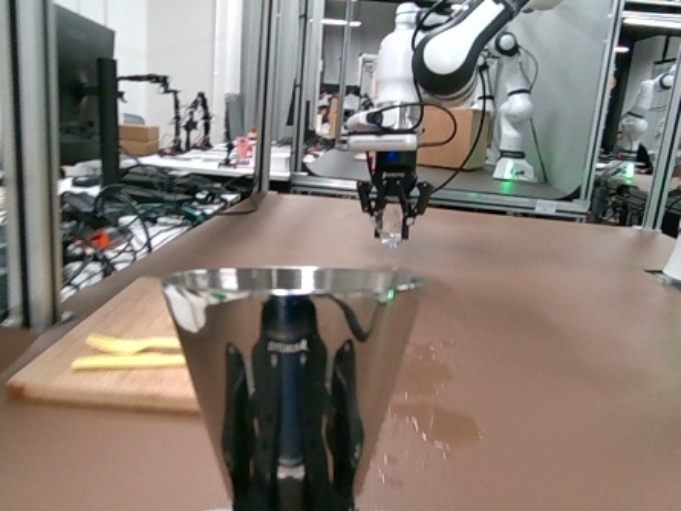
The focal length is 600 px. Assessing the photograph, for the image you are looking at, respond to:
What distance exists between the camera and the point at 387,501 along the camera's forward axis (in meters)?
0.406

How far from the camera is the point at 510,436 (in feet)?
1.653

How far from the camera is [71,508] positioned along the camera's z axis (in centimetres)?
37.2

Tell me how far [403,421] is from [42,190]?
1.374 feet

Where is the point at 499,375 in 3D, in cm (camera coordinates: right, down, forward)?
(17.0, 12.8, 62.9)

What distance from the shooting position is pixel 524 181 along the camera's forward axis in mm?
2885

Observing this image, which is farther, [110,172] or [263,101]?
[263,101]

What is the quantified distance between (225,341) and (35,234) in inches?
22.93

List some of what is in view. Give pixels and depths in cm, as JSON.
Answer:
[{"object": "shiny metal cup", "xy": [294, 390], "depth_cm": 9.6}]

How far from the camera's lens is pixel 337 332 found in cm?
9.6

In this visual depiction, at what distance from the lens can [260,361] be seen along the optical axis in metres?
0.095

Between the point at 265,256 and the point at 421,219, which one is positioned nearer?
the point at 265,256

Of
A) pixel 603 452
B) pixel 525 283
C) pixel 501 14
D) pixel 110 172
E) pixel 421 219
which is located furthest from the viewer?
pixel 421 219

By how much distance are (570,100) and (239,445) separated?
2840 millimetres

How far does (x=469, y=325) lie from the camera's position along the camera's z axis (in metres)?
0.778

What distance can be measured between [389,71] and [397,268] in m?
0.340

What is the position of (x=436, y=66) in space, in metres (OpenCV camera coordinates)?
(0.149, -0.291, 0.916)

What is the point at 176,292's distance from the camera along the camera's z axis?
103 mm
